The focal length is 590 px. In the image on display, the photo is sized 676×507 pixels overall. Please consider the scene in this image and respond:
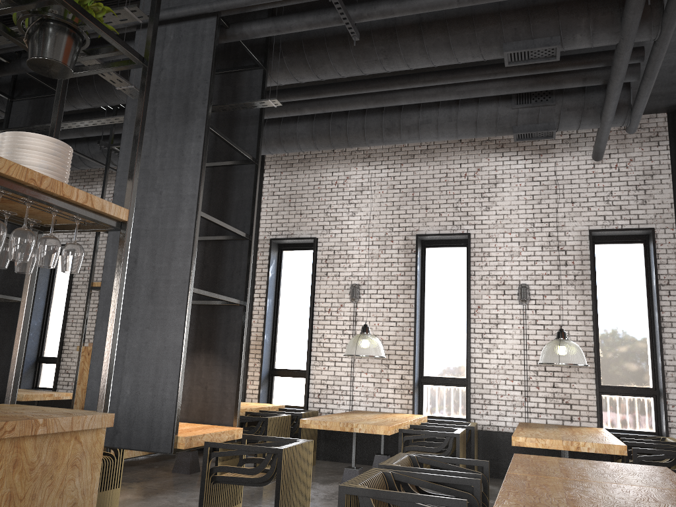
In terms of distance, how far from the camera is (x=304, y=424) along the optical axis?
631cm

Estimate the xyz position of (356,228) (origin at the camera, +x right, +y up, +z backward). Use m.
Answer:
(0.30, 0.20, -9.21)

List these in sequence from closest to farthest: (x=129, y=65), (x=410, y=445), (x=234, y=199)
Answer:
(x=129, y=65)
(x=234, y=199)
(x=410, y=445)

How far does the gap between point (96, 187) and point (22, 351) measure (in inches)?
344

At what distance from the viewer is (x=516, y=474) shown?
11.1 feet

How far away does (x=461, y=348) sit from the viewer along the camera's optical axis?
859cm

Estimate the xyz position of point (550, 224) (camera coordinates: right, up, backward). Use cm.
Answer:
(301, 24, -826)

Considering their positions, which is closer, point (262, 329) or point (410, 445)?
point (410, 445)

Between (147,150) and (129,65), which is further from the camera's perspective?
(147,150)

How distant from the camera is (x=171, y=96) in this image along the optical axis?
5000mm

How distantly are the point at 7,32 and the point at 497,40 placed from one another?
407 cm

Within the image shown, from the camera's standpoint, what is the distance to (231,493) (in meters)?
4.69

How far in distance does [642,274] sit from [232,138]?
230 inches

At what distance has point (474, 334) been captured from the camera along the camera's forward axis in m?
8.27

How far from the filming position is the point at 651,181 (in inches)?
313

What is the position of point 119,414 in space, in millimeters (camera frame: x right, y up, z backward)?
(-1675, -1322, -4479)

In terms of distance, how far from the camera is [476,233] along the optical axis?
8581 millimetres

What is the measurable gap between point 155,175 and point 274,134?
3.45m

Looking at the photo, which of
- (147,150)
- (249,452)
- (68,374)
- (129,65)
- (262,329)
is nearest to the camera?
(129,65)

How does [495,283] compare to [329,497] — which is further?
[495,283]

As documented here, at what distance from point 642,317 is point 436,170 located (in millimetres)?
3535

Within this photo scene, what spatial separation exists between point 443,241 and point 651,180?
2947 mm

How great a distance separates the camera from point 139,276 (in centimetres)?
470
